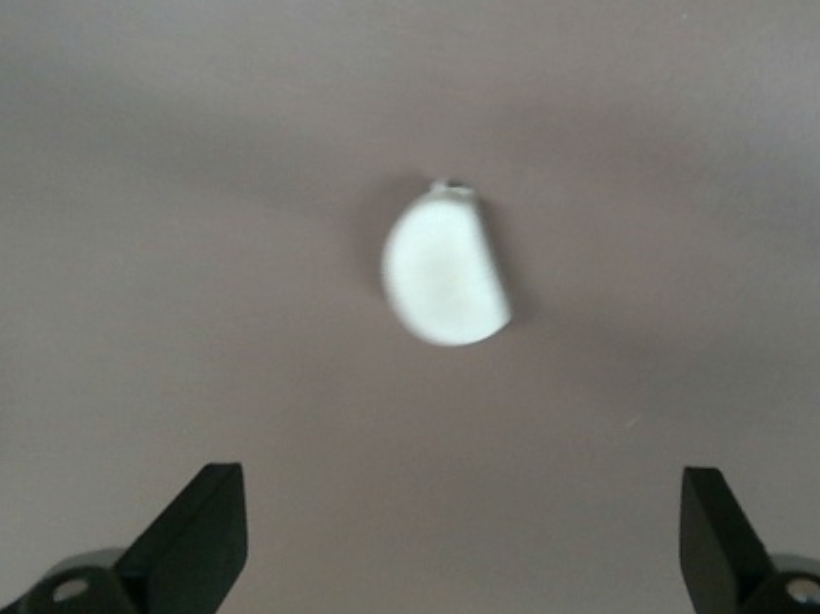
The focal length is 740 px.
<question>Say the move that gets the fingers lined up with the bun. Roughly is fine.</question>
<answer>Left 2 centimeters, up 3 centimeters</answer>
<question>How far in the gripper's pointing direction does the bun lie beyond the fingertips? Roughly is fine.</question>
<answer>15 centimeters</answer>
